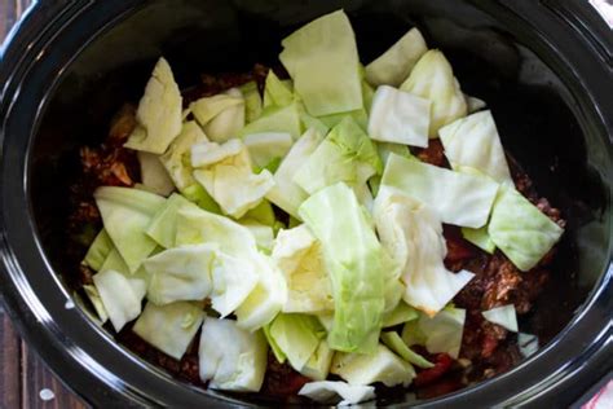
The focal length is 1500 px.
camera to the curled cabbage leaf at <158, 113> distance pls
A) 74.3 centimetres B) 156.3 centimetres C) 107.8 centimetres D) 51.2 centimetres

A

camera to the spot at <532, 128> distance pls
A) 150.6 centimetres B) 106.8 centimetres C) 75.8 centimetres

C

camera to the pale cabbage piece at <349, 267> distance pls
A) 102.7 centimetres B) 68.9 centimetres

B

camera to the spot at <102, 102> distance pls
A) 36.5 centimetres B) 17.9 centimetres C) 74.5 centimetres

C

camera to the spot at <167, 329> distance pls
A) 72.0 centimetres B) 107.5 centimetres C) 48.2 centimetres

A

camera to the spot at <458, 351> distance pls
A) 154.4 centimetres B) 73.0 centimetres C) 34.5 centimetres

B

